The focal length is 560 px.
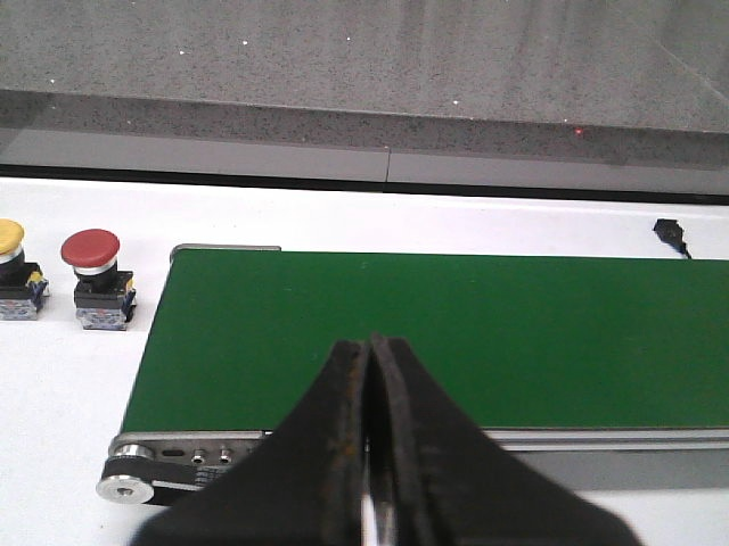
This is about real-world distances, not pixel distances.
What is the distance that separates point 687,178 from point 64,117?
65.2cm

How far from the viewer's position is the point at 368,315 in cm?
37.6

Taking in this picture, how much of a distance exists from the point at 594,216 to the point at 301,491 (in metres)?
0.602

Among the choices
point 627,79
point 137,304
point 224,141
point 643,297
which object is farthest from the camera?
point 627,79

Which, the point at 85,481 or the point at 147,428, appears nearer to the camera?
the point at 147,428

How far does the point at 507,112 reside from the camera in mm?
564

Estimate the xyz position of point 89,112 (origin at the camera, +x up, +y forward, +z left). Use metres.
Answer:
(0.129, 0.536, 0.262)

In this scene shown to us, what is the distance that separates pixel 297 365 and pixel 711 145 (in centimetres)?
49.7

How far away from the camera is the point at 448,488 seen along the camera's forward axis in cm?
6.5

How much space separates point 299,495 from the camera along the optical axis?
6.3 centimetres

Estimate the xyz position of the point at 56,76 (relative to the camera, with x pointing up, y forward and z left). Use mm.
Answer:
(165, 544, 298)

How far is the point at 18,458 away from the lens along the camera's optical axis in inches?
13.85

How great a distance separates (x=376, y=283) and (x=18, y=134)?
0.405 metres

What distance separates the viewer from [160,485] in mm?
288

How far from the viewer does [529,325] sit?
379mm

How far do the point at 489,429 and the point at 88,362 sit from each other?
0.291 meters

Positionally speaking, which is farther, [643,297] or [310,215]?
[310,215]

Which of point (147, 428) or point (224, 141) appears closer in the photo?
point (147, 428)

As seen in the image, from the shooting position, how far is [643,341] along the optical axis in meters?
0.376

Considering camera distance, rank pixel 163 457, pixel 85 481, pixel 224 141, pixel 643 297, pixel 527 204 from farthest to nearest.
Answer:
pixel 527 204
pixel 224 141
pixel 643 297
pixel 85 481
pixel 163 457

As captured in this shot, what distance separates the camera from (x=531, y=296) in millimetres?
402

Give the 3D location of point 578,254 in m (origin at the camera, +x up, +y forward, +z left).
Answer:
(-0.006, 0.554, -0.210)

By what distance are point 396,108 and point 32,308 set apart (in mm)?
361
